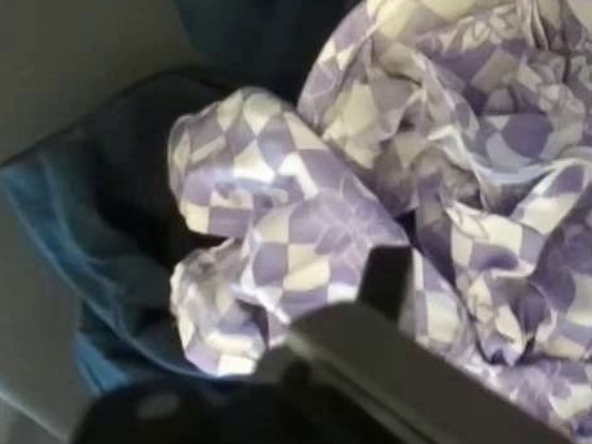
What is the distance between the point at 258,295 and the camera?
0.315 metres

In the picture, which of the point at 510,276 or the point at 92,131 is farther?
the point at 92,131

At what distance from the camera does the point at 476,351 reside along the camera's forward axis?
0.968 ft

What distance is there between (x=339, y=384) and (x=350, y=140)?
0.179 metres

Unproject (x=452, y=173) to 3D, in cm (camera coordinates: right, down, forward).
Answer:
(4.6, -1.4, 27.8)

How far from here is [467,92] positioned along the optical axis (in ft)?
0.893

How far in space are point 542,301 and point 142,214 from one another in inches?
6.04

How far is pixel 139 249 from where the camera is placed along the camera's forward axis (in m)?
0.350

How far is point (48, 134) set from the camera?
38.7 centimetres

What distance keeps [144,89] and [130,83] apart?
15mm

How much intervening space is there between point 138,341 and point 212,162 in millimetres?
74

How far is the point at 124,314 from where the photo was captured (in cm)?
35.1

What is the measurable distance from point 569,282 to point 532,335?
21mm

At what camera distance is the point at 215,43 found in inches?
13.66

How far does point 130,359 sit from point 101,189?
0.216ft

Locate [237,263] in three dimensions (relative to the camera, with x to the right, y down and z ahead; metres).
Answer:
(-0.018, 0.013, 0.326)

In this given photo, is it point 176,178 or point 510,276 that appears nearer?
point 510,276

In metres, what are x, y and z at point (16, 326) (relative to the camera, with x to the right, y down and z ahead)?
(-0.115, 0.043, 0.440)

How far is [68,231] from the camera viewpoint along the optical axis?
34.7 cm

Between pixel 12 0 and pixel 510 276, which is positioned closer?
pixel 510 276

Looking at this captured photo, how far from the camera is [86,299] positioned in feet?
1.186
